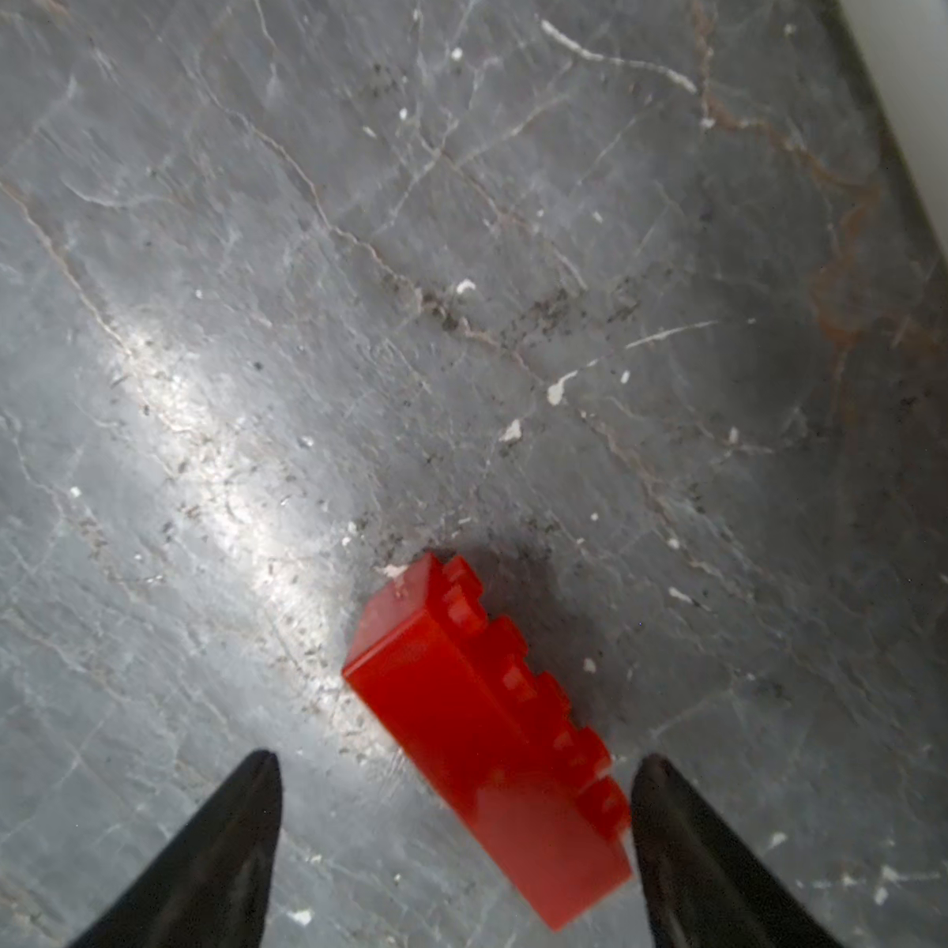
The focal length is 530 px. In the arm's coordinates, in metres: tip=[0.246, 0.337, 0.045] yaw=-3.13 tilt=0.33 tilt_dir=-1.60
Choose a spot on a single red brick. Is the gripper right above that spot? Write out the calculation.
Single red brick: at (488, 739)
Going straight down, the gripper lands at: (471, 778)
Offset right in the image ≈ 0.003 m
Offset up in the image ≈ 0.008 m
Image right, in the arm's axes = (cos(yaw), sin(yaw)) = (cos(-3.13), sin(-3.13)) = (-1.000, -0.012)
Image up, in the arm's axes = (-sin(yaw), cos(yaw)) = (0.012, -1.000)
Move = offset right * image right + offset up * image up = 0.003 * (-1.000, -0.012) + 0.008 * (0.012, -1.000) = (-0.003, -0.008) m
Goal = tip + move = (0.246, 0.337) + (-0.003, -0.008) = (0.243, 0.329) m
Length of the move = sqrt((-0.003)^2 + (-0.008)^2) = 0.009 m
Lined up (within 0.02 m)? 0.009 < 0.02, so yes
